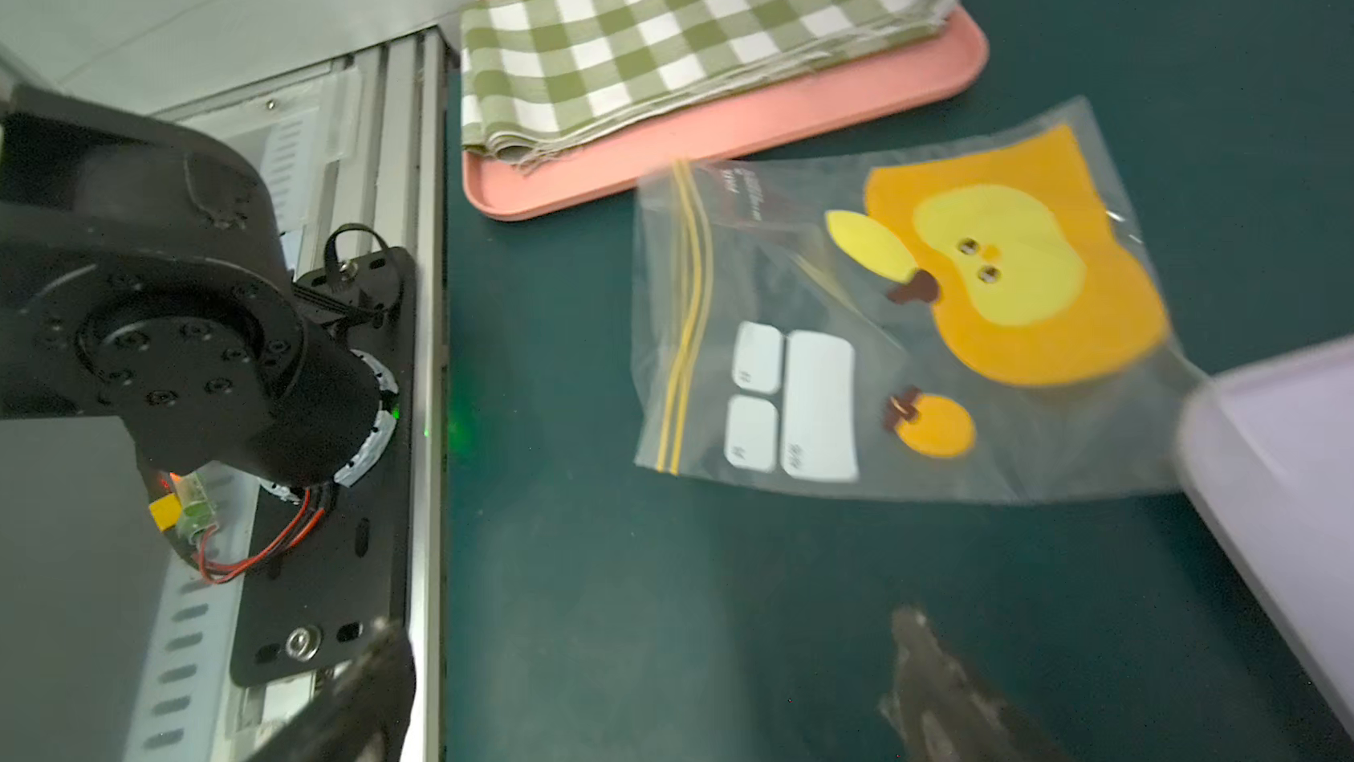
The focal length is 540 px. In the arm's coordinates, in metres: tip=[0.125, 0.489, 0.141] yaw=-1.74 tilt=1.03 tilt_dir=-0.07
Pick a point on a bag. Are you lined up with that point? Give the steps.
Bag: at (860, 348)
Going straight down, the gripper lands at: (706, 687)
Gap right in the image ≈ 0.074 m
Gap up in the image ≈ 0.123 m
Image right, in the arm's axes = (cos(yaw), sin(yaw)) = (cos(-1.74), sin(-1.74)) = (-0.168, -0.986)
Image up, in the arm's axes = (-sin(yaw), cos(yaw)) = (0.986, -0.168)
Move = gap right * image right + gap up * image up = 0.074 * (-0.168, -0.986) + 0.123 * (0.986, -0.168) = (0.109, -0.094) m
Goal = tip + move = (0.125, 0.489) + (0.109, -0.094) = (0.234, 0.395) m
Distance to move = sqrt(0.109^2 + (-0.094)^2) = 0.144 m
Lined up (within 0.02 m)? 0.144 >= 0.02, so no
